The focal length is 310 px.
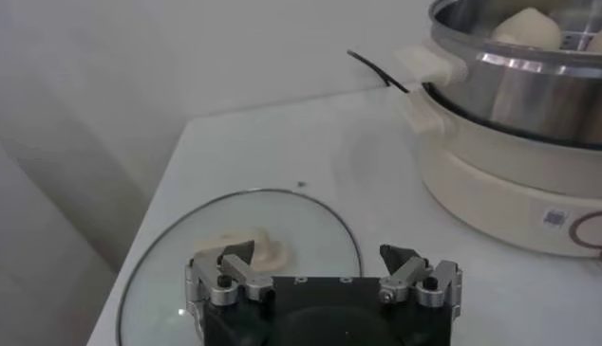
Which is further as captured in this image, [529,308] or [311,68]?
[311,68]

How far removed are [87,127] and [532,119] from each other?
0.78 m

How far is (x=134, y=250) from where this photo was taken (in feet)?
1.39

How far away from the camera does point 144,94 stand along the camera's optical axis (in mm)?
651

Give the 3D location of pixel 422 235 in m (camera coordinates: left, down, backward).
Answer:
(-0.151, 0.078, -0.387)

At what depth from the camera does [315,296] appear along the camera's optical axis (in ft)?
0.49

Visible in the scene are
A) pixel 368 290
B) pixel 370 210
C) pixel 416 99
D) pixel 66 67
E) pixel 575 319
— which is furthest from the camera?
pixel 66 67

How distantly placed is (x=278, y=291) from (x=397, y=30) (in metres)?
0.62

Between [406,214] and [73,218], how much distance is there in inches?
33.78

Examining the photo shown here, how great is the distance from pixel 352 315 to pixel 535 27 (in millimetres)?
390

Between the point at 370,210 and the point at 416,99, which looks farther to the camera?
the point at 370,210

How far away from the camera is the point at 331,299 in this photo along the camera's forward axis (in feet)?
0.48

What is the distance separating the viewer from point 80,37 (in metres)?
0.57

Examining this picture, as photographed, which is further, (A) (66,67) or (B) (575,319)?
(A) (66,67)

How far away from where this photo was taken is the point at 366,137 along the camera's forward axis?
1.839 ft

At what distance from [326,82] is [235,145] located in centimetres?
24.6

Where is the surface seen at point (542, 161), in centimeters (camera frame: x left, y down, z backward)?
(-22.1, -1.0, -28.3)

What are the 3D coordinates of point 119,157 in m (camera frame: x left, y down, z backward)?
(0.428, -0.036, -0.731)

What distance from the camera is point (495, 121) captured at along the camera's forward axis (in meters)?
0.29

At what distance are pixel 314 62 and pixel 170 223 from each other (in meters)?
0.42

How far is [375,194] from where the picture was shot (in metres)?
0.45

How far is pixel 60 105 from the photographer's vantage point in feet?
2.10

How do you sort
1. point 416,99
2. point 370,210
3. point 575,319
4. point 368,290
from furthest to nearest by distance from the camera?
point 370,210 → point 416,99 → point 575,319 → point 368,290
